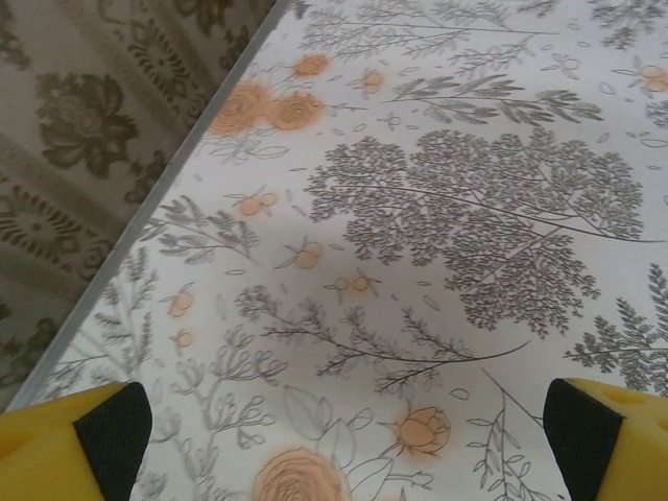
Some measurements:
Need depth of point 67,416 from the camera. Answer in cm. 7.3 cm, roughly.
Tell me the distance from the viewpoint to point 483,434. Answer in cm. 15.3 cm, roughly.
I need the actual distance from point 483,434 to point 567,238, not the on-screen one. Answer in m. Around 0.091 m.
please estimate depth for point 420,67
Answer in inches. It's about 9.5 in away.
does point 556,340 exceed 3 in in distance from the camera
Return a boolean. True
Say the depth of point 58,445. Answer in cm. Close to 6.6 cm.
